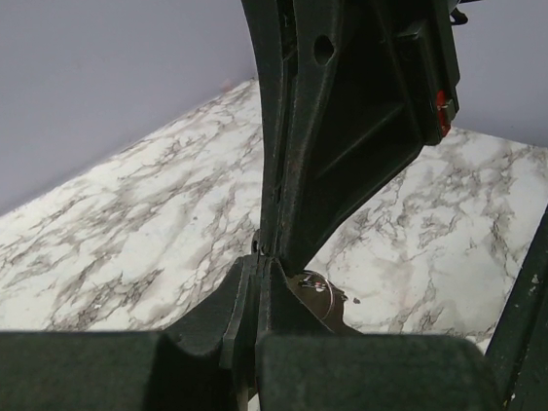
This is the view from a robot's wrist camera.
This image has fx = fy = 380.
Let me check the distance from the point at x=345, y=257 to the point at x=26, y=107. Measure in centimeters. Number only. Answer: 56.0
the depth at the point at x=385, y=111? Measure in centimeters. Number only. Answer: 15.3
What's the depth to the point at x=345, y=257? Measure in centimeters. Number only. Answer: 49.8
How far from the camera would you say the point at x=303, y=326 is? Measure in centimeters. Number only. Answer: 8.1
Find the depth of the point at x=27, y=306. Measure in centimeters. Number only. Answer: 48.4
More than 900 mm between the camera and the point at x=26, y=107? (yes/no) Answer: No
